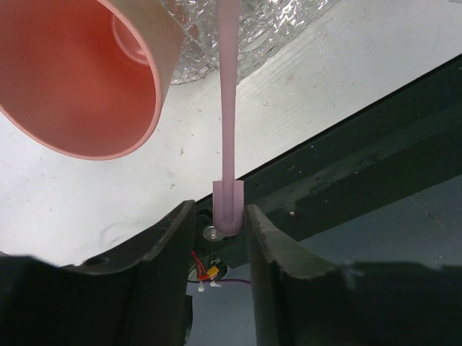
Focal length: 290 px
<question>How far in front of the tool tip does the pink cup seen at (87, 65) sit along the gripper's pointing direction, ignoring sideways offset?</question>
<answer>0.107 m</answer>
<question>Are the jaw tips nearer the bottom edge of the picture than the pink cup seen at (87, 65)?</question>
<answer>yes</answer>
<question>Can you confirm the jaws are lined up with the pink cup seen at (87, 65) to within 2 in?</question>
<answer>no</answer>
